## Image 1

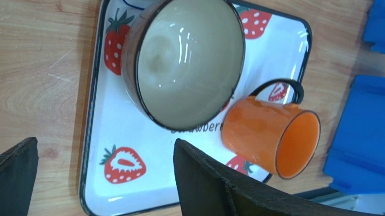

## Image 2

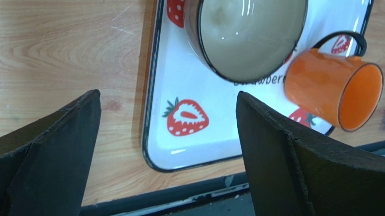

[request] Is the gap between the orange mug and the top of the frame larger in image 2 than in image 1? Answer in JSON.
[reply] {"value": "no"}
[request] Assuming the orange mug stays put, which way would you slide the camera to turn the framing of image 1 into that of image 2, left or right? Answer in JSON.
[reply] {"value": "left"}
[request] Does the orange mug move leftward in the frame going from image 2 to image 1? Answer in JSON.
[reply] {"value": "yes"}
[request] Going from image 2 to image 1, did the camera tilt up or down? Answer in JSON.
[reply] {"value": "up"}
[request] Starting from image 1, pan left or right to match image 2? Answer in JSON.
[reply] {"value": "left"}
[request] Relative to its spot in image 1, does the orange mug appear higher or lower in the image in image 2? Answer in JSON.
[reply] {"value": "higher"}
